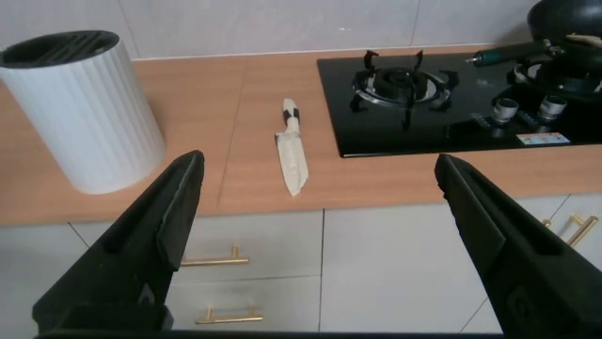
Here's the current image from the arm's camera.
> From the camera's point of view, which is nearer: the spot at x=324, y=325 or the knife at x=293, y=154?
The knife at x=293, y=154 is closer to the camera.
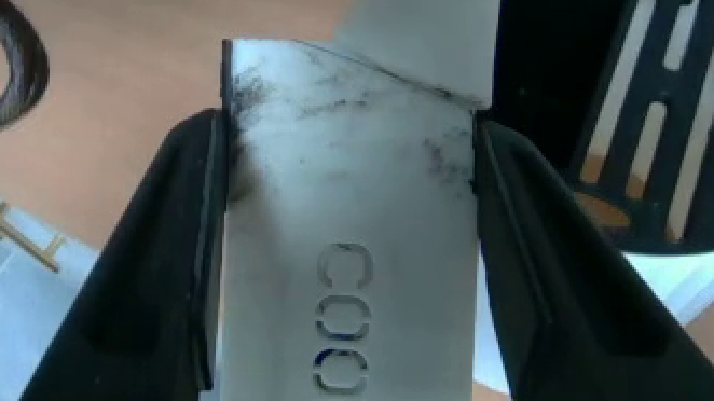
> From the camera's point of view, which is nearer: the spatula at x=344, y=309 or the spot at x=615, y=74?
The spatula at x=344, y=309 is closer to the camera.
